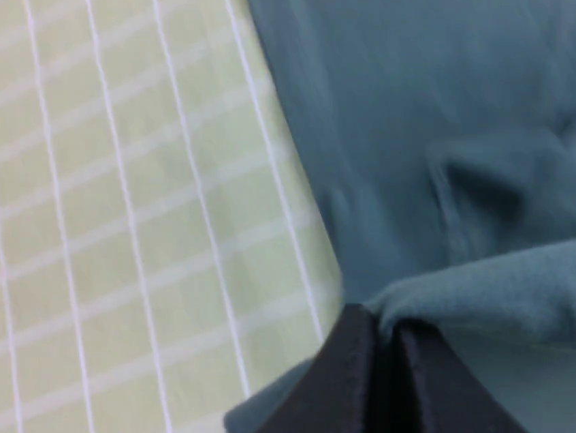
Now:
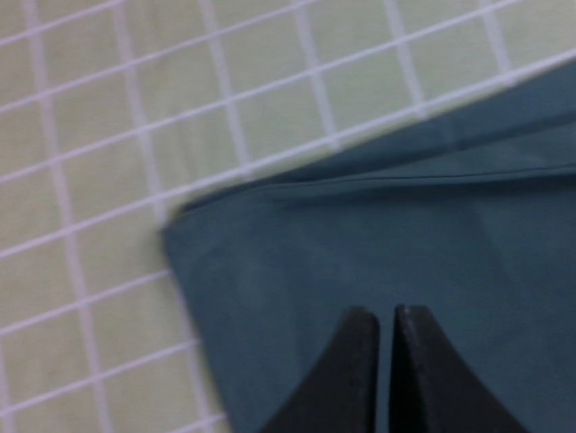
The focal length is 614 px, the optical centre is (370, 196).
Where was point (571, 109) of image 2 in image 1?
out of view
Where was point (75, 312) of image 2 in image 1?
[133, 89]
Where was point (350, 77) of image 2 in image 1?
out of view
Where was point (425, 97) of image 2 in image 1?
out of view
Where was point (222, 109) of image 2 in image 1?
out of view
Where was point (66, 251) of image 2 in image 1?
[129, 45]
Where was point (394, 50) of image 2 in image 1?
out of view
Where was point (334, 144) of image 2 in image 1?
out of view
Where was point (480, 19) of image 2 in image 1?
out of view
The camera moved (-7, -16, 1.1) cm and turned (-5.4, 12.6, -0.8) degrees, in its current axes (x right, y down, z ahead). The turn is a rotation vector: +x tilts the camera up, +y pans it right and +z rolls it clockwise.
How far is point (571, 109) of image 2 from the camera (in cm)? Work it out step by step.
Same point in image 1: out of view, so can't triangulate
Estimated depth ~ 30.8 cm
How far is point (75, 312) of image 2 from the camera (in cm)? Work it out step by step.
Same point in image 1: (133, 89)
Lens distortion: small
Corrected for the turn = (133, 89) rotated by (5.4, -12.6, 0.8) degrees = (-46, 6)
Disparity in y = 6 - 312 = -306 px
Pixels from centre = 6 - 196 = -190 px
Depth = (focal length * move down - pixels from centre * move ahead) / disparity = (614 * (-16) - (-190) * 1.1) / (-306) = (-9824 - (-209)) / (-306) = -9615 / (-306) = 31.4 cm
